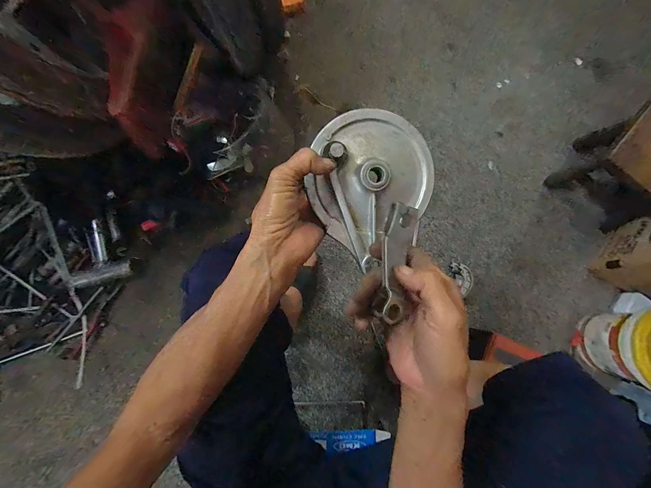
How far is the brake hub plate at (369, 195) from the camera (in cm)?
28.4
